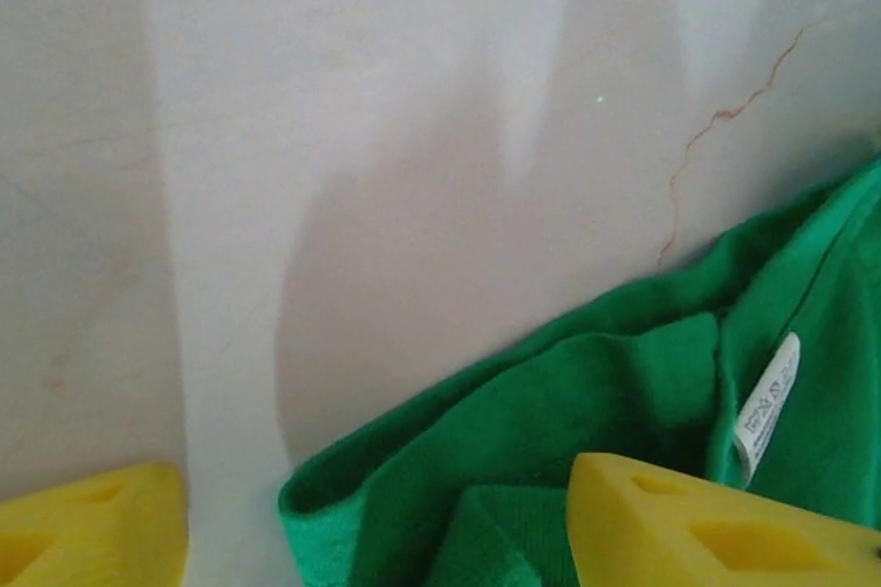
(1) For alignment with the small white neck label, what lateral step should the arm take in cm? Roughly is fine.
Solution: That's 8 cm to the right.
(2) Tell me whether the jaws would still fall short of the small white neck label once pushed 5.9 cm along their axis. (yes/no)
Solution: No.
